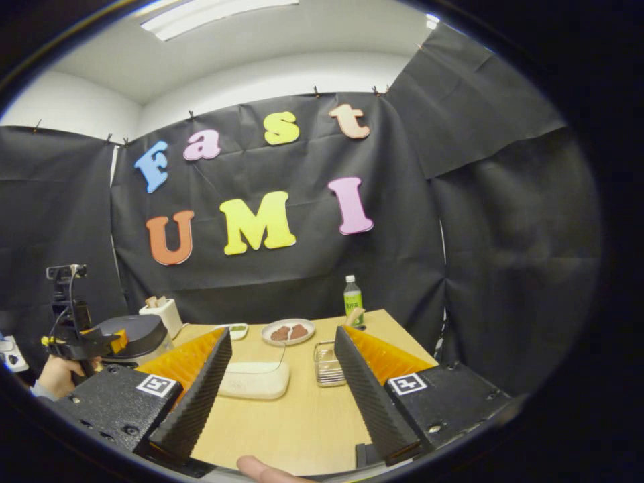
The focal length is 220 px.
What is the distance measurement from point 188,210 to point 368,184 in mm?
919

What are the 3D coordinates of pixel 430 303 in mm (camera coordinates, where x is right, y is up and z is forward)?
(578, -351, 984)

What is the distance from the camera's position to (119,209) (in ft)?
2.790

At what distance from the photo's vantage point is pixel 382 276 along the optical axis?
3.258 ft

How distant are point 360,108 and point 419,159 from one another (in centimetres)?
49.0

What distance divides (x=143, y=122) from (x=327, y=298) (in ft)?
8.474

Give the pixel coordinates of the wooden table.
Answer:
(292, 429)

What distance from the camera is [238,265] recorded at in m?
0.948

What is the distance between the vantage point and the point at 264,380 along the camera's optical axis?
34.4 centimetres

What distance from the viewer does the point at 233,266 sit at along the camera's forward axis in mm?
945

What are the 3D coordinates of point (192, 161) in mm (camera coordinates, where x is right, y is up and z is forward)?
(-693, 519, 963)

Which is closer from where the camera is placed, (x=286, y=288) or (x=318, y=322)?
(x=318, y=322)

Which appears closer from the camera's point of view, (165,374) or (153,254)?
(165,374)

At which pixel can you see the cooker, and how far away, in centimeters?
[138, 335], 30.5 centimeters

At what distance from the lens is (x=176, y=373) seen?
6.9 centimetres

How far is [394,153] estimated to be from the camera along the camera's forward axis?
102.9 centimetres

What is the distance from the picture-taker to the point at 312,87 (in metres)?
1.087

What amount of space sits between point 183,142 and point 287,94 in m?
0.752

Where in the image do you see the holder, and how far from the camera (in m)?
(327, 365), 0.406 m

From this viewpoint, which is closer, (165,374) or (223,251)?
(165,374)
